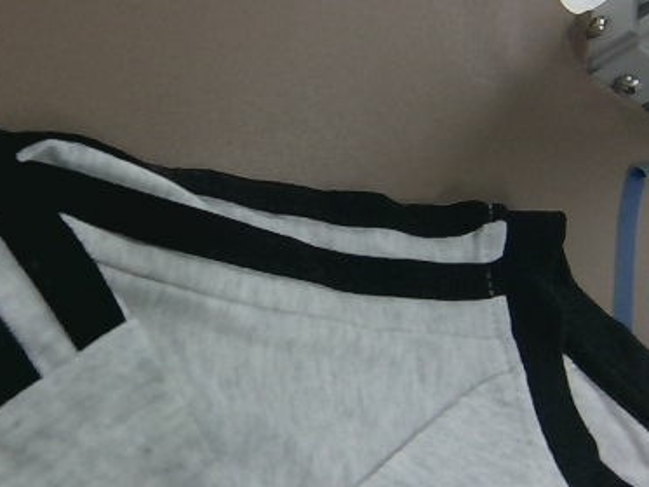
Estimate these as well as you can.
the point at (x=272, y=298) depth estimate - 8.4 inches.
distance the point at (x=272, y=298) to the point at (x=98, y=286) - 2.2 inches.
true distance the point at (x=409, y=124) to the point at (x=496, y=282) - 2.3 inches.
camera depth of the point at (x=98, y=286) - 6.6 inches.
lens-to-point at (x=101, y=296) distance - 6.6 inches.
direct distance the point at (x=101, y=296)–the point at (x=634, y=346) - 7.8 inches.
